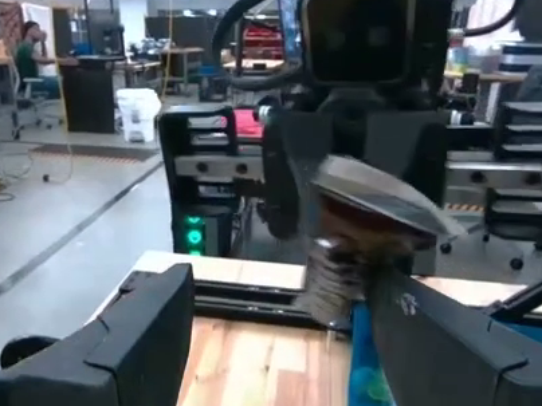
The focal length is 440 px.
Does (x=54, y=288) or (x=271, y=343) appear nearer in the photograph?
(x=271, y=343)

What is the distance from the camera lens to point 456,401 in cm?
7.2

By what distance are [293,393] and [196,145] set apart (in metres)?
0.395

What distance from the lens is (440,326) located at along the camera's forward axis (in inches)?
2.99

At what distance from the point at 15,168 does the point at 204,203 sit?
15.511 ft

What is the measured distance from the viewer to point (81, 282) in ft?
7.694

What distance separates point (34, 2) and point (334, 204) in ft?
19.823

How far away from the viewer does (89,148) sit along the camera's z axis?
5040 millimetres

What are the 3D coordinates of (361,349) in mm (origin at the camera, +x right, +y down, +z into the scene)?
(109, 178, 531)

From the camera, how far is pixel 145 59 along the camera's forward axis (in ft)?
17.977

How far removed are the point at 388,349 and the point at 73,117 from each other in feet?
19.224

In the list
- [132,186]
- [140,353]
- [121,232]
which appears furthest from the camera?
[132,186]

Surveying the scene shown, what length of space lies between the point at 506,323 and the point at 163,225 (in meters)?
2.760

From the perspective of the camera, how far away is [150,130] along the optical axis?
17.267ft

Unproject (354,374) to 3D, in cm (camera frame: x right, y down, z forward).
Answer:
(9.0, 18.6, 47.3)

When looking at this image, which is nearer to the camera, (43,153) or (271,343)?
(271,343)

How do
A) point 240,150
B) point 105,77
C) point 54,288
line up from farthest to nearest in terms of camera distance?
point 105,77 → point 54,288 → point 240,150

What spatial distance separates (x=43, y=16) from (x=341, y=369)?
5.870m

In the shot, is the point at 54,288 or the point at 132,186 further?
the point at 132,186

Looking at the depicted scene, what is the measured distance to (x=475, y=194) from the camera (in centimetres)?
19.8

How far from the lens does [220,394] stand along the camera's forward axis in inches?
19.78

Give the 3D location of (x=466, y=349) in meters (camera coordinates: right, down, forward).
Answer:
(0.031, 0.023, 0.069)

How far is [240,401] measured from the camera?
0.493 meters
